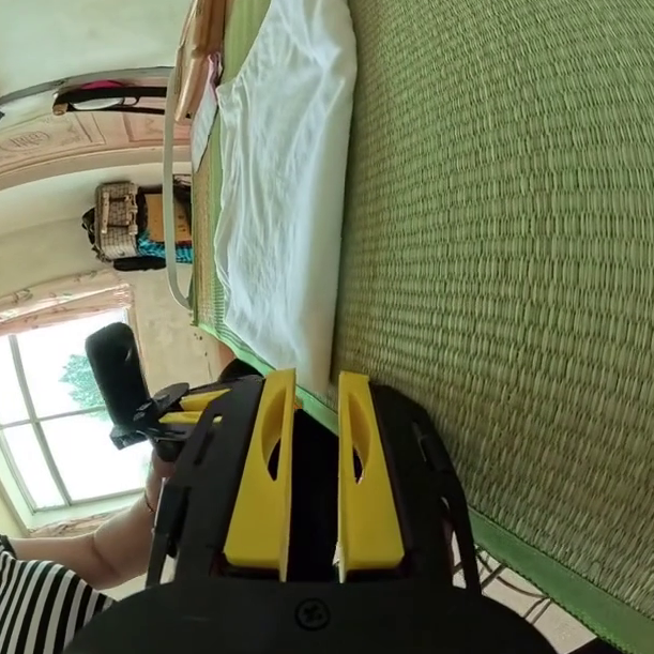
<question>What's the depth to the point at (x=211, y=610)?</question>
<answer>0.03 metres</answer>
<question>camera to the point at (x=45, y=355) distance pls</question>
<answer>2.09 metres</answer>
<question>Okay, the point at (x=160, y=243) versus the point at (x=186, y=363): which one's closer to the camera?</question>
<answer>the point at (x=160, y=243)</answer>
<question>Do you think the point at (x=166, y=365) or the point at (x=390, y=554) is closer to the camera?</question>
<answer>the point at (x=390, y=554)</answer>
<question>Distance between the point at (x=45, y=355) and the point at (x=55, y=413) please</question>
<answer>0.63 metres</answer>
